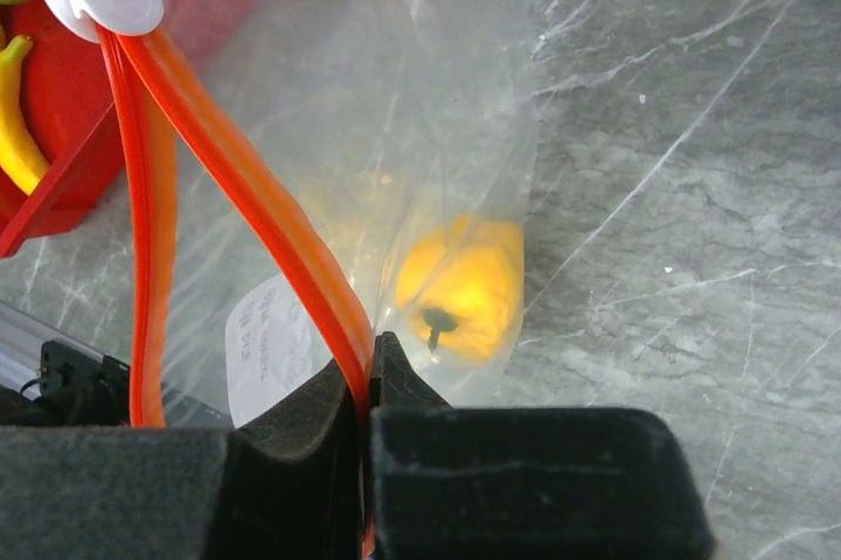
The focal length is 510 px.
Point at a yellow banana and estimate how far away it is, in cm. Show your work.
Position in the image: (11, 142)
Edges: (0, 53), (19, 187)
Size in pixels = √((19 - 0)² + (187 - 53)²) = 135 px
Real size ≈ 12.6 cm
Depth = focal length × real size / size in pixels = 510 × 12.6 / 135 = 47.6 cm
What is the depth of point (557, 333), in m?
0.353
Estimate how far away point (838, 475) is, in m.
0.305
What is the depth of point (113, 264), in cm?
50.1
